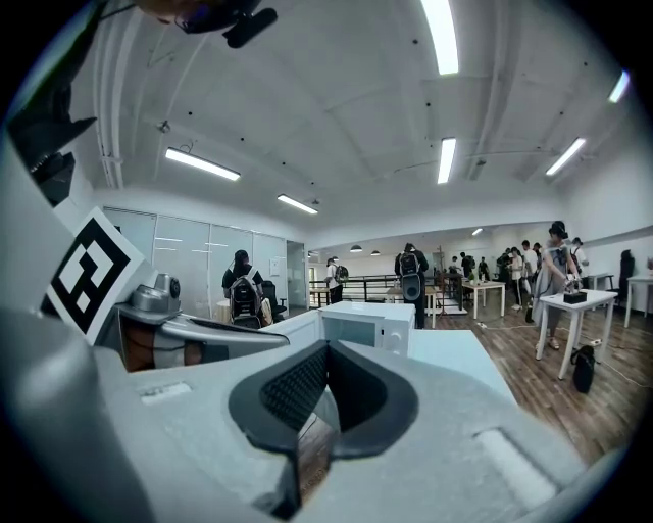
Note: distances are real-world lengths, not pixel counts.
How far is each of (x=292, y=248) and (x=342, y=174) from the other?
8.791ft

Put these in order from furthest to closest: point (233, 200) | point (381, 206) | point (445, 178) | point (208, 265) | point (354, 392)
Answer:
point (381, 206)
point (233, 200)
point (208, 265)
point (445, 178)
point (354, 392)

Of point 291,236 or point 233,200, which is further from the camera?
point 291,236

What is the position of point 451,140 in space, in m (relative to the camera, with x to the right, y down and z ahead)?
(1.581, -1.566, 1.338)

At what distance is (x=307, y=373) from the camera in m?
0.078

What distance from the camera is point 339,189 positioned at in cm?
415.8

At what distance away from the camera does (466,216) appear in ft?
9.679

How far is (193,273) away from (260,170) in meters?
2.562

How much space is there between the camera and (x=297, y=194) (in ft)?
13.488

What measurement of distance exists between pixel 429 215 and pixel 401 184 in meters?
1.117

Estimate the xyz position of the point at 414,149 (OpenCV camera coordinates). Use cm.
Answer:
(176.7, -230.7, 248.7)

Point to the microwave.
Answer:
(369, 325)

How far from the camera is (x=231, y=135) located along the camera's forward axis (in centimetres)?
190.8

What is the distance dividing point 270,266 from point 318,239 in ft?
6.264

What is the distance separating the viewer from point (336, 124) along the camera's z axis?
2055 millimetres

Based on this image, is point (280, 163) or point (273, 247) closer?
point (280, 163)

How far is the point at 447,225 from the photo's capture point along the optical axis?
3.224 m

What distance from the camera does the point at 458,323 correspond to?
2512mm
